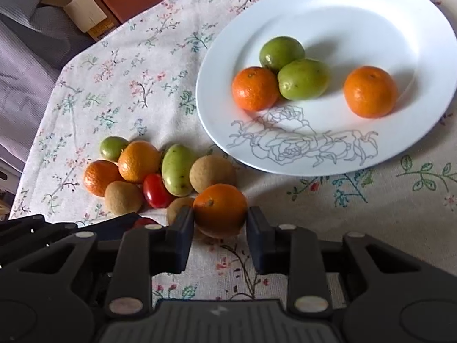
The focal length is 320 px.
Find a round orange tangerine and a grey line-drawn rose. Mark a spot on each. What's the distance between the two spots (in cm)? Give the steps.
Round orange tangerine: at (220, 206), depth ≈ 14.0 cm
Grey line-drawn rose: at (307, 147), depth ≈ 18.1 cm
Gap in the image plane ≈ 5.7 cm
Depth gap = 18.1 - 14.0 = 4.1 cm
Distance = √(gap in the image plane² + depth gap²) = √(5.7² + 4.1²) = 7.0 cm
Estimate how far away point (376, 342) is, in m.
0.04
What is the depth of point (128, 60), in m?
0.37
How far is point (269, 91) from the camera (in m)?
0.20
